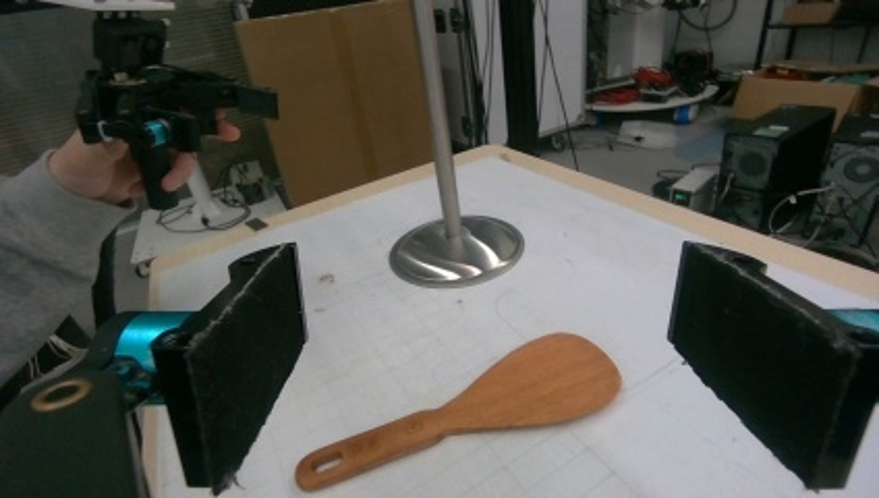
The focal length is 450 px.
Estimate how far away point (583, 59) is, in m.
2.460
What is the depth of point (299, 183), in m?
1.924
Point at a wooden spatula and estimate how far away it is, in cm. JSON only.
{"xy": [550, 382], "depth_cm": 30.0}
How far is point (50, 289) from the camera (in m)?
0.370
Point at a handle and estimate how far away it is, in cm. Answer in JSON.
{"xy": [413, 432], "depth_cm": 28.4}
